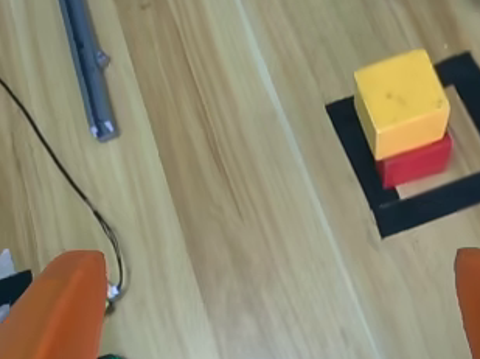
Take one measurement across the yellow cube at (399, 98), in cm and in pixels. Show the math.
True size ~ 4.9 cm
Edges: (386, 61), (416, 146)
Apparent size = sqrt((416 - 386)**2 + (146 - 61)**2) = 90 px
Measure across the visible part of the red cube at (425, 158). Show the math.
True size ~ 4.3 cm
Edges: (381, 177), (450, 149)
Apparent size = sqrt((450 - 381)**2 + (177 - 149)**2) = 74 px
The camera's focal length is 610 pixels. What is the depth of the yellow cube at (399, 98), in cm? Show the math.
Distance = focal length * true size / apparent size = 610 * 4.9 / 90 = 33.2 cm
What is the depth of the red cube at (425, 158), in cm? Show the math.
Distance = focal length * true size / apparent size = 610 * 4.3 / 74 = 35.4 cm
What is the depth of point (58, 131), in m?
0.445
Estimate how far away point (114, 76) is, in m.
0.451
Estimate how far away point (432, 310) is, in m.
0.360
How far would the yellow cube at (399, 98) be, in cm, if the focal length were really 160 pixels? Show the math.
Distance = focal length * true size / apparent size = 160 * 4.9 / 90 = 8.7 cm
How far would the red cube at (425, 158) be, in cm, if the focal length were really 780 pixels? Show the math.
Distance = focal length * true size / apparent size = 780 * 4.3 / 74 = 45.3 cm
